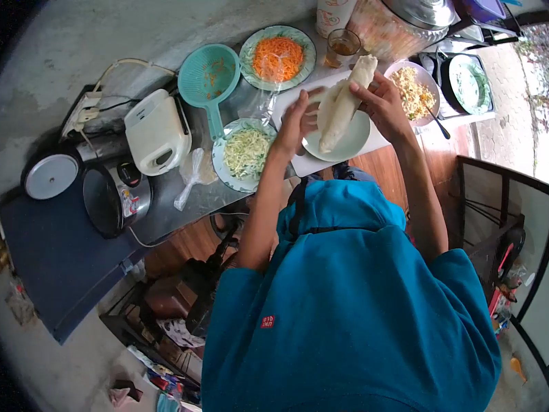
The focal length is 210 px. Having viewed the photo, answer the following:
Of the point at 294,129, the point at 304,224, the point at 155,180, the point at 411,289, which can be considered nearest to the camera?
the point at 411,289

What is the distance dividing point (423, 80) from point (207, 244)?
1762 millimetres

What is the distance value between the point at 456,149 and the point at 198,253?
2.341 metres

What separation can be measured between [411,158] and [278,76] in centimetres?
40.6

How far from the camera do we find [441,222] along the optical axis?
0.283 m

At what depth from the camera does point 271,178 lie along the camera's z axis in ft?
1.206

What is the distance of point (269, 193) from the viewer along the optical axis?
37.2 cm

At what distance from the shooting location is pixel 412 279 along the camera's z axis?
21.7 cm

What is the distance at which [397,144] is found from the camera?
295 mm

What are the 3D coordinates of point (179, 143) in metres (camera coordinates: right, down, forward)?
(-0.280, -0.179, 0.549)

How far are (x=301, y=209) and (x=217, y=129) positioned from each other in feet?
1.003

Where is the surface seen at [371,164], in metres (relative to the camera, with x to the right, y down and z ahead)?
(0.658, -0.288, 1.317)

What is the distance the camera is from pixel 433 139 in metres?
1.145

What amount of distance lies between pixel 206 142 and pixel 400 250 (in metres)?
0.656

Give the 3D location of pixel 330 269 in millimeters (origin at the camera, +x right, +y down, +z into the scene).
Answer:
(82, 94, 291)

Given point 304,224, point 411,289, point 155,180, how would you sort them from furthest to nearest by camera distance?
point 155,180, point 304,224, point 411,289

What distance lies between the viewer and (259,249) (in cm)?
37.5

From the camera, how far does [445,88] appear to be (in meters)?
0.403

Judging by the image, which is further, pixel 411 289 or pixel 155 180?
pixel 155 180

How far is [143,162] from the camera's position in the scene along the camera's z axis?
1.866ft

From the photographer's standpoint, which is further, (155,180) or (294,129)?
(155,180)

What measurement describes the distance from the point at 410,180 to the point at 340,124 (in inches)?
6.09
